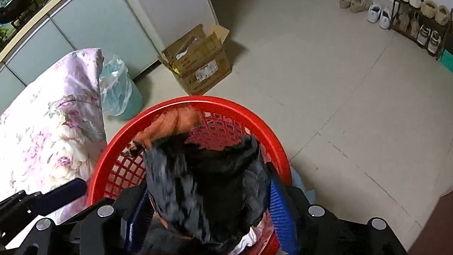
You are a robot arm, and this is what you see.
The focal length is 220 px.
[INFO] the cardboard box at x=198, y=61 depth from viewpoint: 102.0 cm
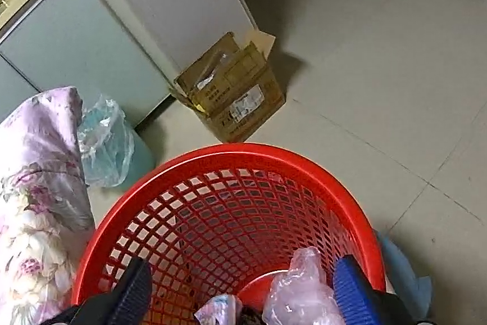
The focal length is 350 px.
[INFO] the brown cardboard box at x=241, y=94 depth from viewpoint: 103.2 cm
